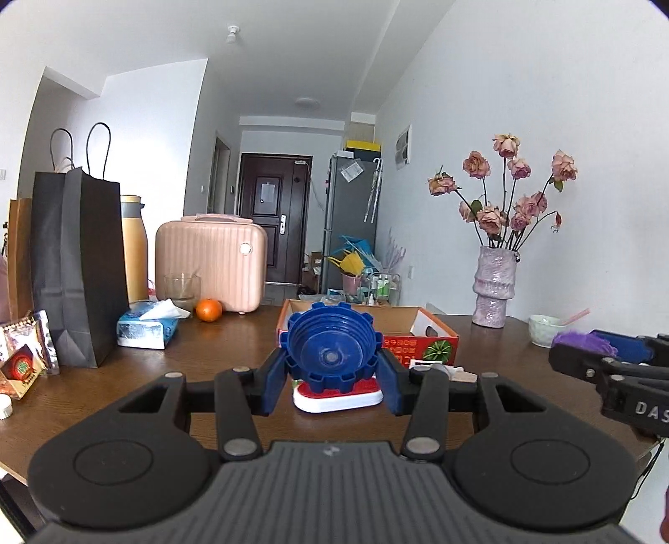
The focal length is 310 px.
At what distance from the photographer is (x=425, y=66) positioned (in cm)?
192.3

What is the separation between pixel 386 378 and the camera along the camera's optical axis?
0.391 ft

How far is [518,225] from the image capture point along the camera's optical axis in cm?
73.6

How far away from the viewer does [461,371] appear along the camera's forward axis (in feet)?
1.56

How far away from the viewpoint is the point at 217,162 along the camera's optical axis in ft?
12.80

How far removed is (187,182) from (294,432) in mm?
2988

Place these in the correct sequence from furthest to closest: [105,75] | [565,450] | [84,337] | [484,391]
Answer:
[105,75] > [84,337] > [484,391] > [565,450]

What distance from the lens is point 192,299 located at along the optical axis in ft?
2.35

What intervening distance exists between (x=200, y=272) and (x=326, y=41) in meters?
2.56

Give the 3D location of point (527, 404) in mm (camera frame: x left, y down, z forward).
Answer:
(-58, 38, 75)

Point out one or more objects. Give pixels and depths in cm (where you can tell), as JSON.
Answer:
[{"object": "red cardboard box", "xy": [422, 337]}, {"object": "black paper bag", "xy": [79, 268], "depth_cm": 36.4}, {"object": "blue toothed cap", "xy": [332, 349], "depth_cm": 14.8}, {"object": "flower vase", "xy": [493, 293], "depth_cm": 83.6}]

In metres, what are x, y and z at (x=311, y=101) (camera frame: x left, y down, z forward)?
(0.289, -2.363, 3.676)

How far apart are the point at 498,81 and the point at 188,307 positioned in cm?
149.9

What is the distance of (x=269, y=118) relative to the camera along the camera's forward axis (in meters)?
4.37

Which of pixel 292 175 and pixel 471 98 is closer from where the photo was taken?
pixel 471 98

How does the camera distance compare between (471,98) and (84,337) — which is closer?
(84,337)

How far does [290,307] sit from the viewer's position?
0.71 m

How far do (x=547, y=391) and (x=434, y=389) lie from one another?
54.0 cm
